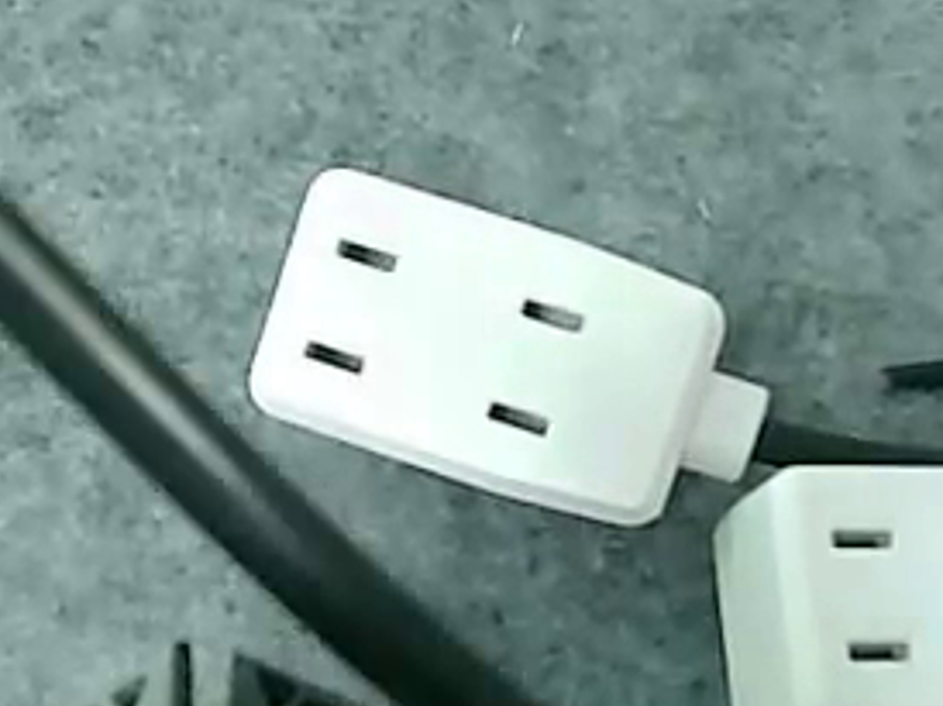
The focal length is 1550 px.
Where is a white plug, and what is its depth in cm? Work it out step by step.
Position in the image: (456, 339)
Opposite edges: (281, 282), (754, 440)
Span in pixels = sqrt((754 - 281)**2 + (440 - 282)**2) = 499 px
Actual span ~ 5.6 cm
Depth = focal length * actual span / span in pixels = 1550 * 5.6 / 499 = 17.4 cm
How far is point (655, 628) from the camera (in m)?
0.18
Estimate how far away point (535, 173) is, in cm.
20.9
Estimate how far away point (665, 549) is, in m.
0.19
